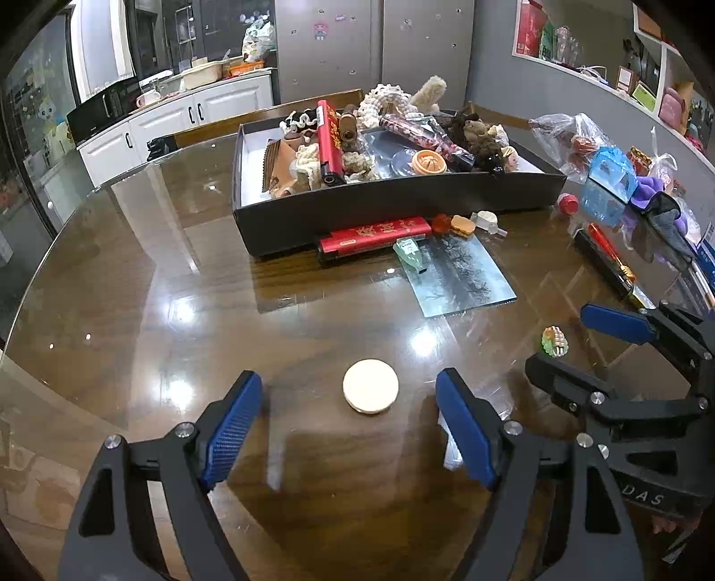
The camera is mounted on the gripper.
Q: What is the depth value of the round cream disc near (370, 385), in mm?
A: approx. 115 millimetres
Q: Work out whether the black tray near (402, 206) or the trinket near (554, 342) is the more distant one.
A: the black tray
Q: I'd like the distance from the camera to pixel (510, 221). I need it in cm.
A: approx. 21.1 centimetres
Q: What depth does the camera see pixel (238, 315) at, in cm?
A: approx. 15.2 centimetres
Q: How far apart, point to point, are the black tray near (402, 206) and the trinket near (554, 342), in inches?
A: approx. 5.2 inches
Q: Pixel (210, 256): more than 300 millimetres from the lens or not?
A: nope
